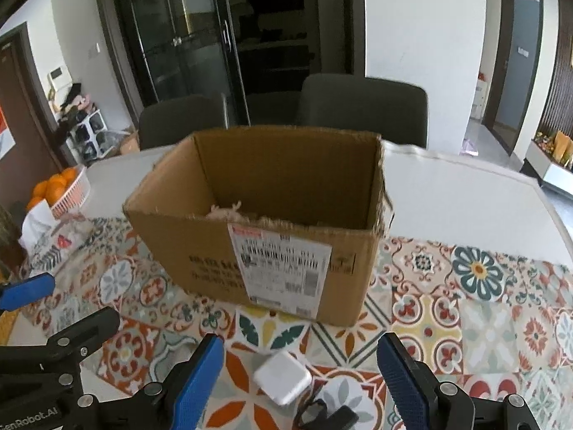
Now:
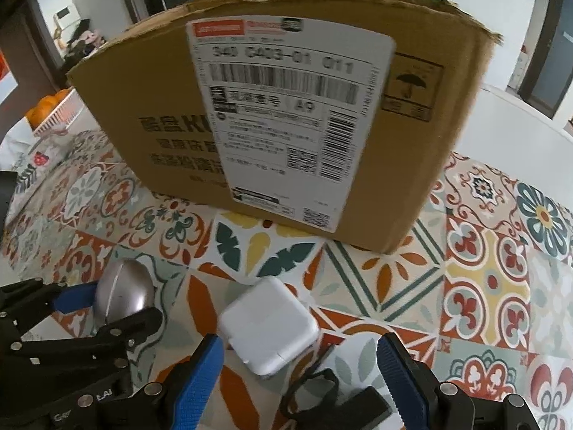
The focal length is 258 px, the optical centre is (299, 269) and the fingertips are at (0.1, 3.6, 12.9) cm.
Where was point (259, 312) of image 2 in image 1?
[276, 370]
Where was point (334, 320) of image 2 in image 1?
[320, 370]
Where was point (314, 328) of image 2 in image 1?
[308, 376]
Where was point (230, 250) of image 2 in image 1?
[250, 333]
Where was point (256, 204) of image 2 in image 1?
[266, 305]
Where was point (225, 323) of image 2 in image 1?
[257, 378]
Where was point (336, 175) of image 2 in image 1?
[312, 294]
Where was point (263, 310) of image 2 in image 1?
[278, 368]
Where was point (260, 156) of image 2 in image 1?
[269, 284]
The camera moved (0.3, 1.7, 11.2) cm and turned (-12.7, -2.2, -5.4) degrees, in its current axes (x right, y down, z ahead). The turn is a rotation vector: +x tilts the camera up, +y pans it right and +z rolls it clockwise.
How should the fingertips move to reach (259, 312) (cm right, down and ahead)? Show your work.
Match in image 1: (276, 370)
Lens distortion: too large to triangulate
Depth ≈ 13.8 cm
Right of the camera = (x − centre x) × depth / focal length = (259 − 299) × 13.8 / 258 = -2.1 cm
Down from the camera = (y − centre y) × depth / focal length = (312 − 269) × 13.8 / 258 = 2.3 cm
Offset = (right, down, depth) − fingertips = (-2.1, 2.3, 13.8) − (0.1, 3.6, 12.9) = (-2.2, -1.3, 0.9) cm
Between the fingers? maybe
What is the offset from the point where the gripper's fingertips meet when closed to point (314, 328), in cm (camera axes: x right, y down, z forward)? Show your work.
Match in image 1: (308, 376)
Lens distortion: too large to triangulate
Depth ≈ 13.4 cm
Right of the camera = (x − centre x) × depth / focal length = (314 − 299) × 13.4 / 258 = 0.8 cm
Down from the camera = (y − centre y) × depth / focal length = (328 − 269) × 13.4 / 258 = 3.1 cm
Offset = (right, down, depth) − fingertips = (0.8, 3.1, 13.4) − (0.1, 3.6, 12.9) = (0.7, -0.5, 0.5) cm
Between the fingers? maybe
